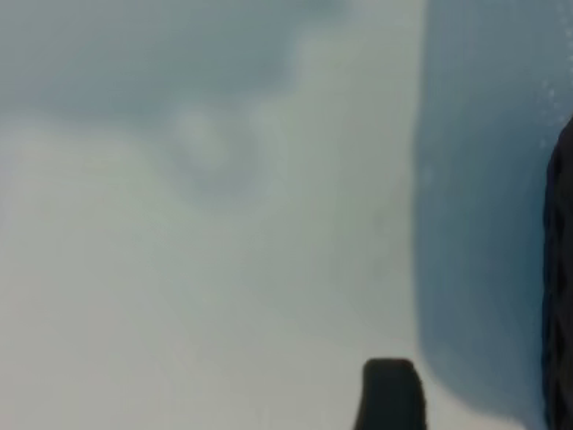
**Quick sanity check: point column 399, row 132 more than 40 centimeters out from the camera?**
No.

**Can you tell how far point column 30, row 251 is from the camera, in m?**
About 0.223 meters.

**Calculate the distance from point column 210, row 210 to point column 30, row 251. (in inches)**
About 2.1 inches.

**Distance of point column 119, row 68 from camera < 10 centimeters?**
No.

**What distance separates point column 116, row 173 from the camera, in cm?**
About 22.7 centimeters.

